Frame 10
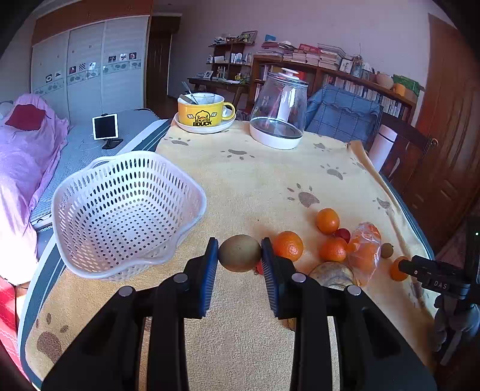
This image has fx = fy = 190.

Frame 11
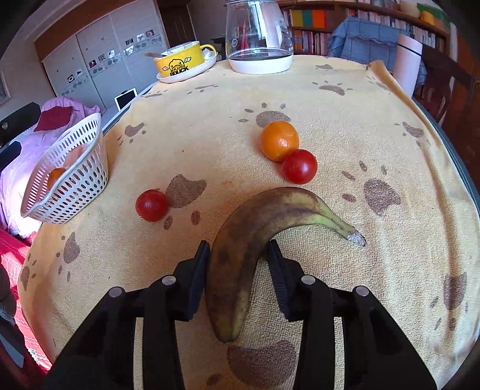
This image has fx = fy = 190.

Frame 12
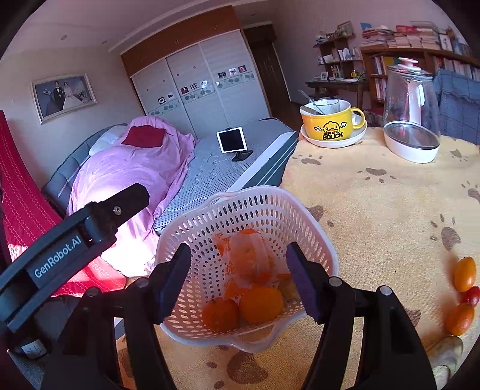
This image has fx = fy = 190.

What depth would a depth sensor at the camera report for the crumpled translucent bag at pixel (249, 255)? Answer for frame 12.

Roughly 182 mm

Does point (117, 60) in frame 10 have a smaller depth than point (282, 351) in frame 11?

No

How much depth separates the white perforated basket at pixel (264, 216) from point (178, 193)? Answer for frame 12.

Roughly 989 mm

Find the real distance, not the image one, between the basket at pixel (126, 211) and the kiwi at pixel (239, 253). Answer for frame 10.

Roughly 205 mm

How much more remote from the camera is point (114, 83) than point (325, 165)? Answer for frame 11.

Roughly 2148 mm

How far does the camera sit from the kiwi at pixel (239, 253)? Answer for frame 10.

Roughly 111 mm

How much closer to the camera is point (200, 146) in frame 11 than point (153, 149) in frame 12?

1223 mm

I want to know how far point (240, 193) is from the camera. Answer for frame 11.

Roughly 158 mm

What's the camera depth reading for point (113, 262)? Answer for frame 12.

Roughly 1099 mm

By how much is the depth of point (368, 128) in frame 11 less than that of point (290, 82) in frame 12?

3867 mm

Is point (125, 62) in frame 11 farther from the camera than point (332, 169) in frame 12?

Yes

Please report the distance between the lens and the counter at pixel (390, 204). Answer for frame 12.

Roughly 204 mm

